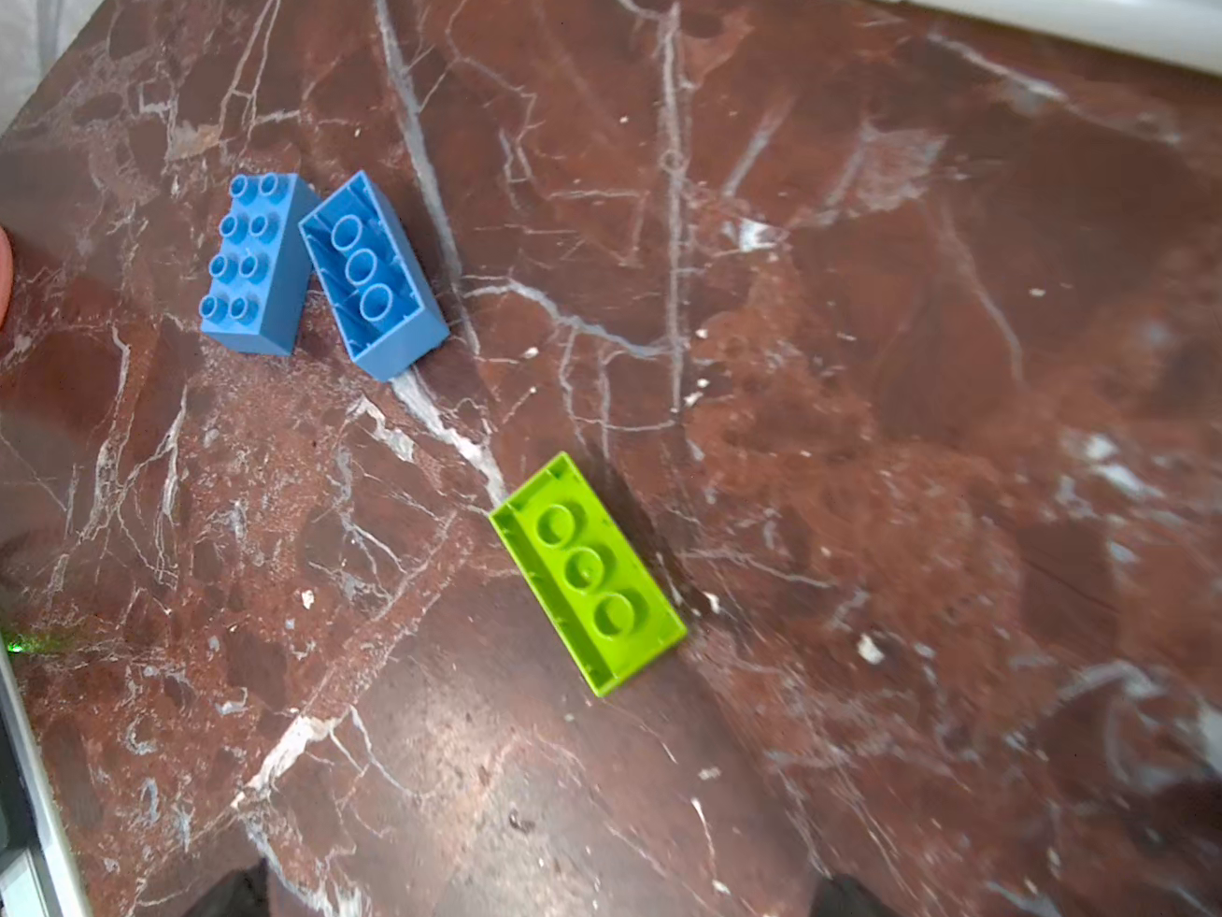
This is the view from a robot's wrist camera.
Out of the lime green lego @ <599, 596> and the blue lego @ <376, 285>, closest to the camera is the lime green lego.
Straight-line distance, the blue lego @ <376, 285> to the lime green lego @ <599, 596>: 5 inches.
